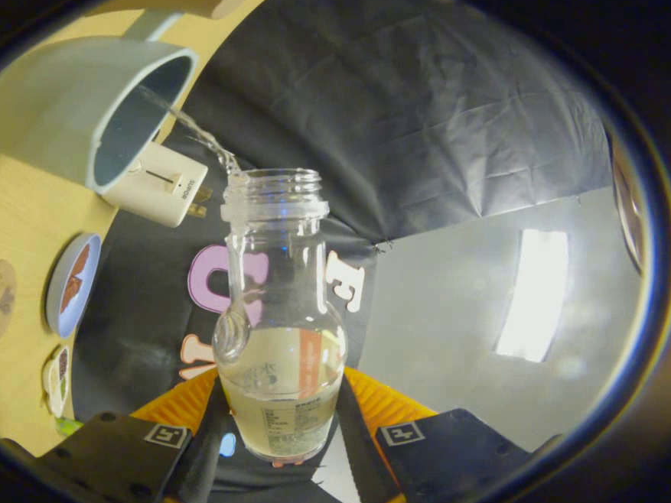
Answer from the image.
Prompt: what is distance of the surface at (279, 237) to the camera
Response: ~3.5 inches

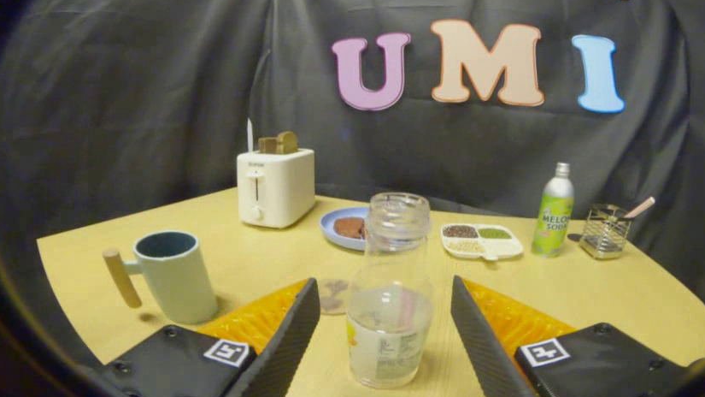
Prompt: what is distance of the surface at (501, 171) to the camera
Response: ~31.0 inches

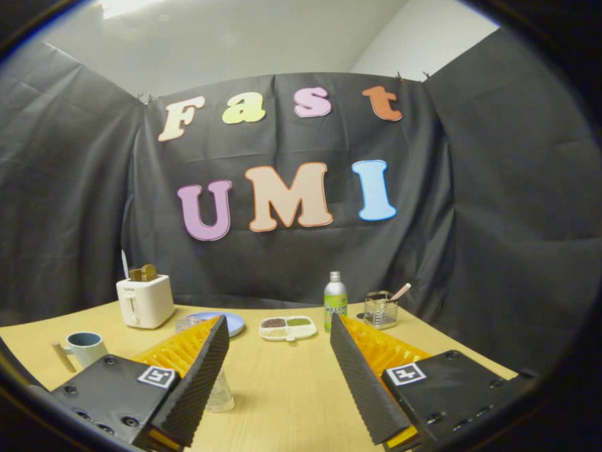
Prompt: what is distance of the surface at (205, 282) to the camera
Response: ~39.2 inches

